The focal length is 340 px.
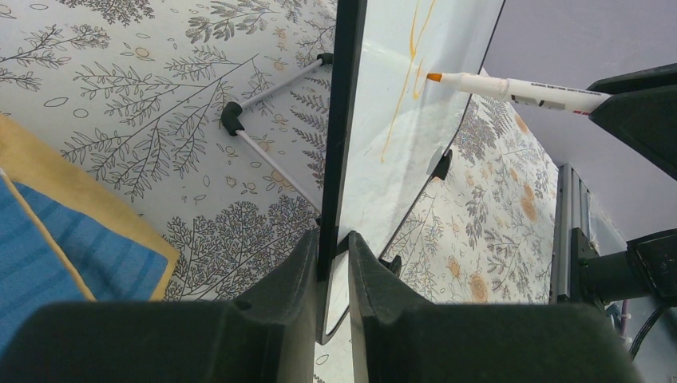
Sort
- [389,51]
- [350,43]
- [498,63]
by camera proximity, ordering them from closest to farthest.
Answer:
[350,43] → [389,51] → [498,63]

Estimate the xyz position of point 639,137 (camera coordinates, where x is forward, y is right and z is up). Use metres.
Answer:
(0.148, 0.130, 0.025)

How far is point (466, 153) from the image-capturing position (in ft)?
1.47

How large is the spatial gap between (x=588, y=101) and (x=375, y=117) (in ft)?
0.34

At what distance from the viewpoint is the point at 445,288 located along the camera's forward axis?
308mm

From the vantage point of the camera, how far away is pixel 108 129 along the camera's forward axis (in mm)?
188

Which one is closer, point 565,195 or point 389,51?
point 389,51

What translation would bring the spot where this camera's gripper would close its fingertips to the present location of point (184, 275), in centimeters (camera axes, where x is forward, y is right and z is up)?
(3.2, -8.0, -2.4)

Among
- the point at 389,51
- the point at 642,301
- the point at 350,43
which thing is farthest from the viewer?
the point at 642,301

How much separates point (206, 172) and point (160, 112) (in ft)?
0.15

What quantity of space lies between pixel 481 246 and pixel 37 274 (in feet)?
1.21

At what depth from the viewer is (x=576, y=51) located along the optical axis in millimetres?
612

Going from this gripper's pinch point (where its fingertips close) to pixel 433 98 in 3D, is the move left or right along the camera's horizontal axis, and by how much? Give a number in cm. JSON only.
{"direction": "right", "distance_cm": 5.4}

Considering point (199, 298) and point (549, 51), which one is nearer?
point (199, 298)

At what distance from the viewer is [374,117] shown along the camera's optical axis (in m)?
0.11

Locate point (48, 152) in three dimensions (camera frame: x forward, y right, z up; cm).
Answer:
(15.9, -13.7, 2.0)

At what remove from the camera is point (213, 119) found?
0.23 metres

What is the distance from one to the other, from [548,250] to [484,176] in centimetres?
15.1

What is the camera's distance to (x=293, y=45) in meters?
0.32

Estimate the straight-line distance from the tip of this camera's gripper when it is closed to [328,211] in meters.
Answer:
0.04

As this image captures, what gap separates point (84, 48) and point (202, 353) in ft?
0.78

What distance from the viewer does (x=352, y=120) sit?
9.6 cm

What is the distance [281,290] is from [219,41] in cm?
24.5

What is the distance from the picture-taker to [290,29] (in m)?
0.33

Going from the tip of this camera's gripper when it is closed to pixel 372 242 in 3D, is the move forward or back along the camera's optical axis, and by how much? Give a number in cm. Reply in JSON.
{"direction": "forward", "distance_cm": 4.6}

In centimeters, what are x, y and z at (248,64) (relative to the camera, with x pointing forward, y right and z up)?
(27.4, -7.3, 10.5)

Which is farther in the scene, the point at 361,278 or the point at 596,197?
the point at 596,197
